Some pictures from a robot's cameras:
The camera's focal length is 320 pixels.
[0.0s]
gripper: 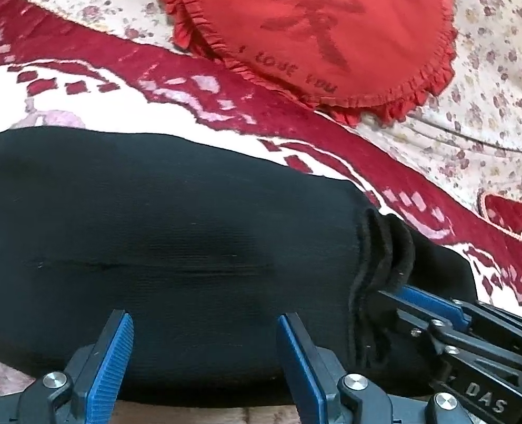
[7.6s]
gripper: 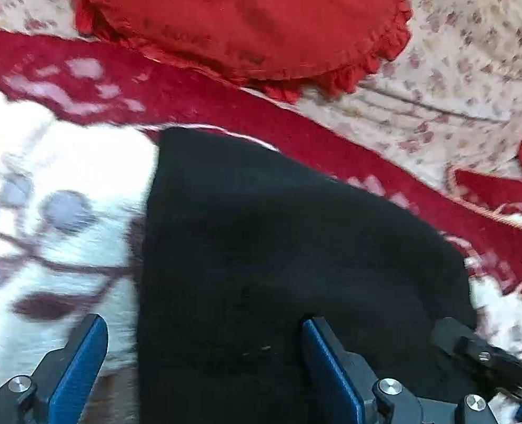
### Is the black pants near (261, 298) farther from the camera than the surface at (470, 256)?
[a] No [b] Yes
a

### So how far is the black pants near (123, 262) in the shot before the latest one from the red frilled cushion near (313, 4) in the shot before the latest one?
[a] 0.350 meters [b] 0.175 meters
a

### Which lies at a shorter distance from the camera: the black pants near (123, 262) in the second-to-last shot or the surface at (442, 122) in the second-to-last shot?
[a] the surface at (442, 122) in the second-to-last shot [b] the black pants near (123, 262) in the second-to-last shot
b

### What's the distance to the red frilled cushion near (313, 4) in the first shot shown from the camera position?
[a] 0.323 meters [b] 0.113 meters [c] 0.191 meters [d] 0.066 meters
a

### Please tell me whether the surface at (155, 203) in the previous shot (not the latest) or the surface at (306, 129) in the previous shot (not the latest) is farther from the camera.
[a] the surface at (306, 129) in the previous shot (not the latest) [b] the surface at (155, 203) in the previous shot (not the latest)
a

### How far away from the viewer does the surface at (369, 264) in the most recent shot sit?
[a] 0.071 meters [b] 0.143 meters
b

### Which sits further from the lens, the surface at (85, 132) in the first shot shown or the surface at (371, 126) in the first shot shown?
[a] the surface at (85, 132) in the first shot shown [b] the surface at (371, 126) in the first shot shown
b

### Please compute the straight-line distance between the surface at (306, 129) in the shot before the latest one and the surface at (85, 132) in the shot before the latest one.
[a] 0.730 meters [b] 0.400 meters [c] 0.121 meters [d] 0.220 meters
d

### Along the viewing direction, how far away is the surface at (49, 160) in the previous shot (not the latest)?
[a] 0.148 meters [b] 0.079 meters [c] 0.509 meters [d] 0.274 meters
a

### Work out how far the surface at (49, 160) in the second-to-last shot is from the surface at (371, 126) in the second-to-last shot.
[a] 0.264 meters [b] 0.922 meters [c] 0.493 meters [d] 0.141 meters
c

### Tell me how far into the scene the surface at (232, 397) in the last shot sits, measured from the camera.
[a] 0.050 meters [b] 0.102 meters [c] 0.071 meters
b

